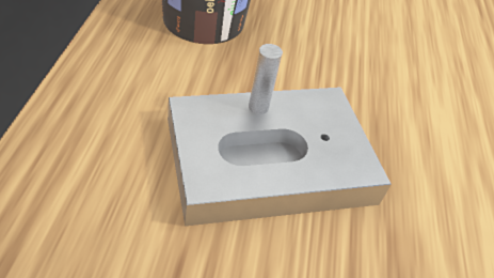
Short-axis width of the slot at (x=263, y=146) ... 2.9 cm
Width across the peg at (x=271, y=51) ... 1.5 cm
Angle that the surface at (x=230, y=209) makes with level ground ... 90 degrees
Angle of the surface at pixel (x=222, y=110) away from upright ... 90 degrees
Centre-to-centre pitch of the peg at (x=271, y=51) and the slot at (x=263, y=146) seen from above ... 3.8 cm
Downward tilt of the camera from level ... 47 degrees
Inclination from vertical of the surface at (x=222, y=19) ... 5 degrees
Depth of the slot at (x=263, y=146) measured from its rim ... 1.4 cm
